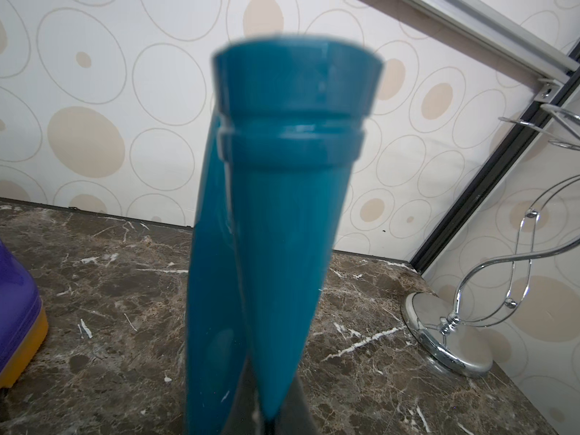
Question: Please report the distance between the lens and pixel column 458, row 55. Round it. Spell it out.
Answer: forty-three centimetres

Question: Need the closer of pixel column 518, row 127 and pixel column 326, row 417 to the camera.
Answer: pixel column 326, row 417

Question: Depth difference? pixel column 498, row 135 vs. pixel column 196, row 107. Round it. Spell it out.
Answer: eighteen centimetres

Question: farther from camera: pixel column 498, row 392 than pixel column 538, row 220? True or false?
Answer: false

